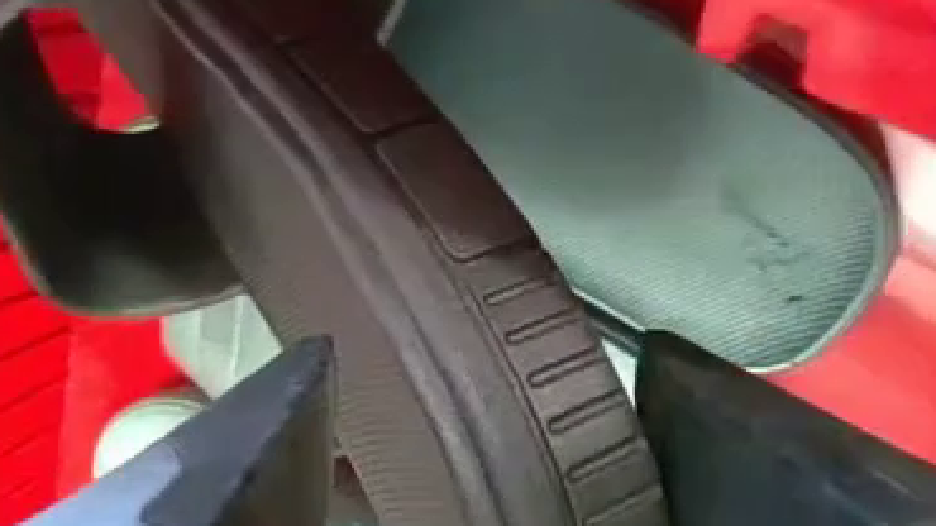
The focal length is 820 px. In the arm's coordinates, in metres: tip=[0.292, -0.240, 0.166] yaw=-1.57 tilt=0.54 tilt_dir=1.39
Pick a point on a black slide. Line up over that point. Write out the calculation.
Black slide: pixel (428, 317)
Spot straight below the gripper: (498, 366)
Gap right in the image ~ -0.001 m
Gap up in the image ~ 0.012 m
Image right, in the arm's axes = (cos(yaw), sin(yaw)) = (cos(-1.57), sin(-1.57)) = (0.001, -1.000)
Image up, in the arm's axes = (-sin(yaw), cos(yaw)) = (1.000, 0.001)
Move = gap right * image right + gap up * image up = -0.001 * (0.001, -1.000) + 0.012 * (1.000, 0.001) = (0.012, 0.001) m
Target = tip + move = (0.292, -0.240) + (0.012, 0.001) = (0.304, -0.239) m
Length of the move = sqrt(0.012**2 + 0.001**2) = 0.012 m
Lined up before the move (within 0.02 m)? 0.012 < 0.02, so yes
